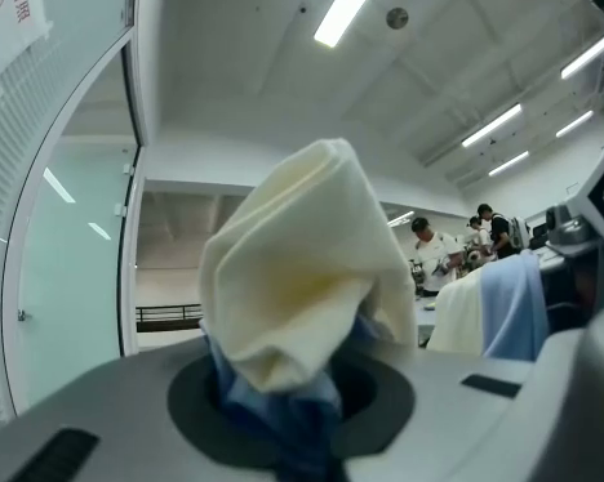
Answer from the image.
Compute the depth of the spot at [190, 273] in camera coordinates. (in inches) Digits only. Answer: 245.6
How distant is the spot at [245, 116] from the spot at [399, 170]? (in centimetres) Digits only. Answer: 286.5
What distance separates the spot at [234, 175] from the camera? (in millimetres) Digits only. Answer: 1690
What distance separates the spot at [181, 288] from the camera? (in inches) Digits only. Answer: 235.1
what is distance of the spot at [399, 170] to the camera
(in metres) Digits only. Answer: 3.352
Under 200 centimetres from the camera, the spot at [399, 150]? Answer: No
